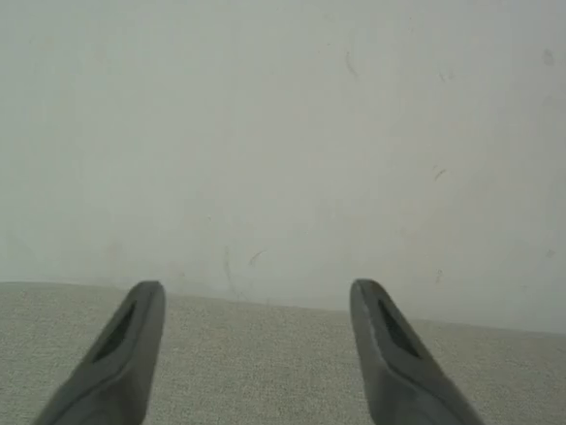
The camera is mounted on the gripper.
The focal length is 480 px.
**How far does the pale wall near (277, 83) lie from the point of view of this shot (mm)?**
Estimated at 525 millimetres.

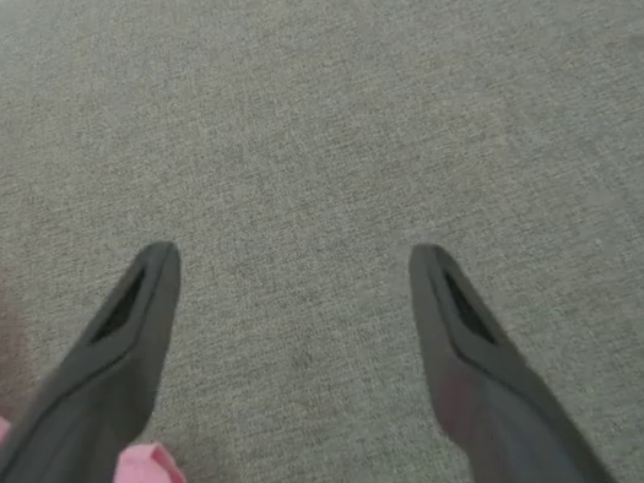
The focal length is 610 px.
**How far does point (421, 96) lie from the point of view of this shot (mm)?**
Estimated at 241 millimetres.

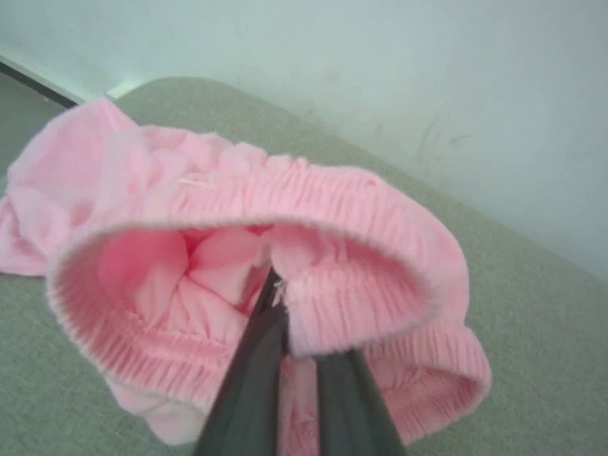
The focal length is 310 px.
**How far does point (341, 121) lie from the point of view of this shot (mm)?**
Estimated at 427 millimetres.

